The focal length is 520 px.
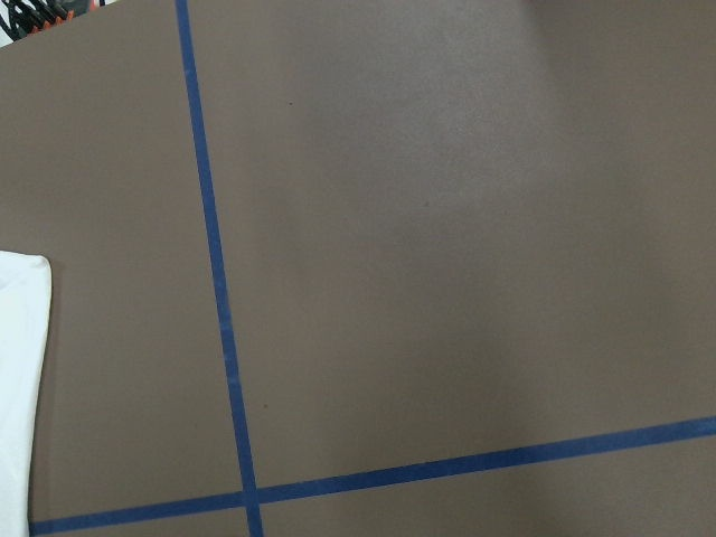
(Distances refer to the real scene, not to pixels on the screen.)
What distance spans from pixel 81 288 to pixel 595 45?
0.408 meters

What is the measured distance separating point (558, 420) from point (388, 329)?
11.6cm

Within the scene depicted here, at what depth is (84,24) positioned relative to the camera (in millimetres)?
436

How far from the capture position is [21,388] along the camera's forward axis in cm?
40.4

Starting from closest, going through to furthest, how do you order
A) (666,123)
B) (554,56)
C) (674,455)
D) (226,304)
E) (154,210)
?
(674,455) < (666,123) < (554,56) < (226,304) < (154,210)

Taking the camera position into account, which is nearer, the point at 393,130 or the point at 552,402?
the point at 552,402

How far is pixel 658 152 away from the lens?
1.029 feet

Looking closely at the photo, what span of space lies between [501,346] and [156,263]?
10.11 inches

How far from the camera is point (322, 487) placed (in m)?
0.338

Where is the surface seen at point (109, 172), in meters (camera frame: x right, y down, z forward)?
(-0.199, -0.075, 0.411)

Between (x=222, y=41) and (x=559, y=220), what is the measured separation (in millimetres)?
284

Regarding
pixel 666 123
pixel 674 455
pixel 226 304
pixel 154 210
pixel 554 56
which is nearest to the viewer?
pixel 674 455

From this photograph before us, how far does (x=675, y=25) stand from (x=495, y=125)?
0.124 metres

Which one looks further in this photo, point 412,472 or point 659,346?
point 412,472

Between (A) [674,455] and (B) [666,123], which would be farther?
(B) [666,123]

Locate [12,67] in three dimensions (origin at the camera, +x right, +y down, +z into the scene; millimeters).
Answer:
(-303, -174, 450)

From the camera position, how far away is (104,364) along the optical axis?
0.391 m

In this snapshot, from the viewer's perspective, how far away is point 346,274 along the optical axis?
35.2 cm

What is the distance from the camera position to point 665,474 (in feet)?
0.958

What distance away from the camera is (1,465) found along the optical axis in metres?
0.397

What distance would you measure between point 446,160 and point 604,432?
193 mm

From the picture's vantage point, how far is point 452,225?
0.339m

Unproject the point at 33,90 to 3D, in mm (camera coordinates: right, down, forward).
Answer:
(-280, -151, 441)
